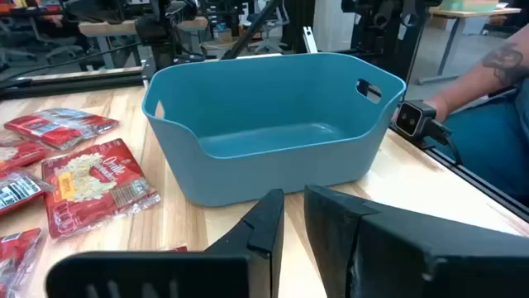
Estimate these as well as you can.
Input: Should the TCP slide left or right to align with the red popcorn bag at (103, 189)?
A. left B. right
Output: A
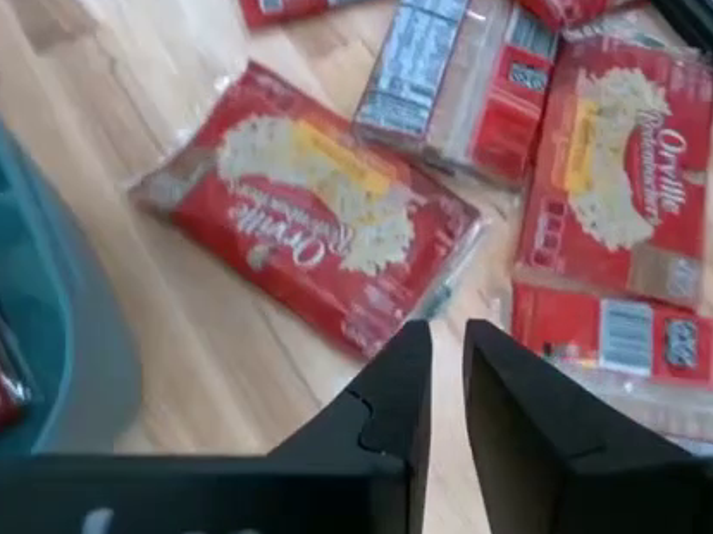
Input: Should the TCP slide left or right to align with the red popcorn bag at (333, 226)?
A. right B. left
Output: B
